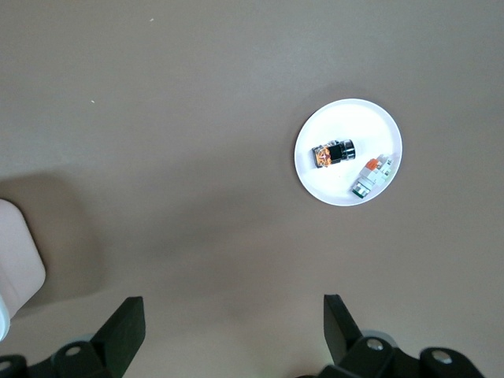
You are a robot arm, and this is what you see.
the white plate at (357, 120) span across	7.2 in
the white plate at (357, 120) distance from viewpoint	20.6 in
